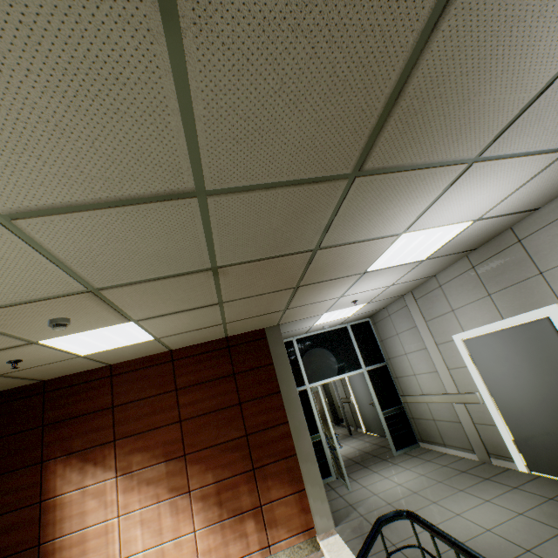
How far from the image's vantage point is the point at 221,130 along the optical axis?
129 centimetres

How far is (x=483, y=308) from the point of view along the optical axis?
4.46 m

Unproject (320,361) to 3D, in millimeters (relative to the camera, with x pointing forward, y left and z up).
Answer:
(7289, -1082, -2153)

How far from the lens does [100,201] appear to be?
1.49 meters

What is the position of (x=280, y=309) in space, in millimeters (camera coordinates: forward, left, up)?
(4512, -21, -501)

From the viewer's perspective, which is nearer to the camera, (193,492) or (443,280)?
(193,492)

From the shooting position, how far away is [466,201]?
2695mm

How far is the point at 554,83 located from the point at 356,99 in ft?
4.09

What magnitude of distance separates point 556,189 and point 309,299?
3.16 metres

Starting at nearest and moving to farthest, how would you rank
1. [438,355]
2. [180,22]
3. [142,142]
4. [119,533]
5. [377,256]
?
[180,22] → [142,142] → [377,256] → [119,533] → [438,355]

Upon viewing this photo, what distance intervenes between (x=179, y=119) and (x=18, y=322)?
2.52 m

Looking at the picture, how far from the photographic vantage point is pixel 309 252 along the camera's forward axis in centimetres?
279

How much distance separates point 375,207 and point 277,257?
0.98m

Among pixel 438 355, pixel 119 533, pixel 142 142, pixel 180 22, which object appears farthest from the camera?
pixel 438 355

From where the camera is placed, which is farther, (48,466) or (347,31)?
(48,466)

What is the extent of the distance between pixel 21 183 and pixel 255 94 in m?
1.13

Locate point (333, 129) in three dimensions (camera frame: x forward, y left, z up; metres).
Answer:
(1.47, -0.29, 0.79)

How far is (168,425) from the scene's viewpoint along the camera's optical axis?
4574mm

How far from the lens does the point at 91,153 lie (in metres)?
1.23

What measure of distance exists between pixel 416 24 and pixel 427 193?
57.2 inches

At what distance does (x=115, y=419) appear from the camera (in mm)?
4512

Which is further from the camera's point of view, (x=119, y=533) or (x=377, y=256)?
(x=119, y=533)

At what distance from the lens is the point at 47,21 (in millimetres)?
820
